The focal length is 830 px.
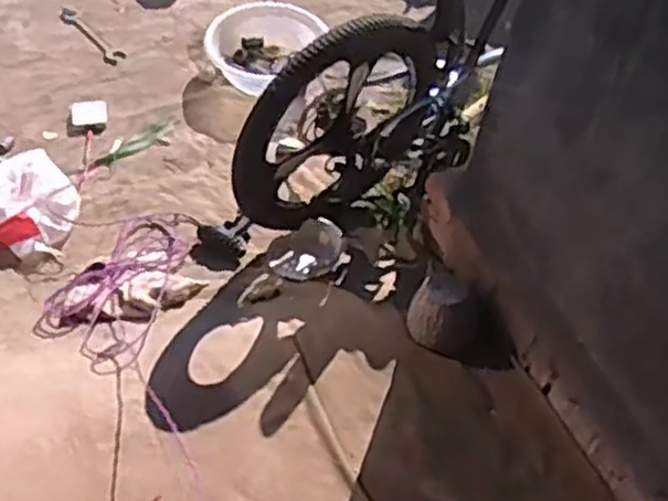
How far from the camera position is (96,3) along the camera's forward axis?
2.312m

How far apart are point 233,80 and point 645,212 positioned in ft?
4.148

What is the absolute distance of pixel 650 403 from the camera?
1338 mm

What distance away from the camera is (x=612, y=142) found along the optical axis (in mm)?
1265

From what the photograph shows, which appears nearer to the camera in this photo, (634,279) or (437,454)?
(634,279)

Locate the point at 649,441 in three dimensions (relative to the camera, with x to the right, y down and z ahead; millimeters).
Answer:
(507, 308, 1348)

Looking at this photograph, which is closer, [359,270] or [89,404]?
[89,404]

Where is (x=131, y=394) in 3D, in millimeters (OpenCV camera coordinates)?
(-374, 266, 1522)

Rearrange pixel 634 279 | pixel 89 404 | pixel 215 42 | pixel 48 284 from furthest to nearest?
pixel 215 42, pixel 48 284, pixel 89 404, pixel 634 279

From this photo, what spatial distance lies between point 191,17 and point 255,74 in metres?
0.298

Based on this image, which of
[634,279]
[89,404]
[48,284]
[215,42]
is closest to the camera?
[634,279]

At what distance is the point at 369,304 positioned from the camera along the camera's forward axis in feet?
5.639

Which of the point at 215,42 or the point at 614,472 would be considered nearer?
the point at 614,472

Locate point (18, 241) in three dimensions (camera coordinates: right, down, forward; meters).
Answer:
(-0.694, -0.021, 1.802)

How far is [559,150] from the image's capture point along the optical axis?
1.397m

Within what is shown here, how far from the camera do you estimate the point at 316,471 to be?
57.26 inches

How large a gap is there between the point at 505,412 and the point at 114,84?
4.296 ft

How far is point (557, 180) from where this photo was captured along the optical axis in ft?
4.670

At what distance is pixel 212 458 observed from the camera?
1.438 metres

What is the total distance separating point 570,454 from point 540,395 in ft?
0.388

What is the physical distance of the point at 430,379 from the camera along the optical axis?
1.577 m

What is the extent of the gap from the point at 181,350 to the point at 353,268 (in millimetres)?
427

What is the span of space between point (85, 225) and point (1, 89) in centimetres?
52.4
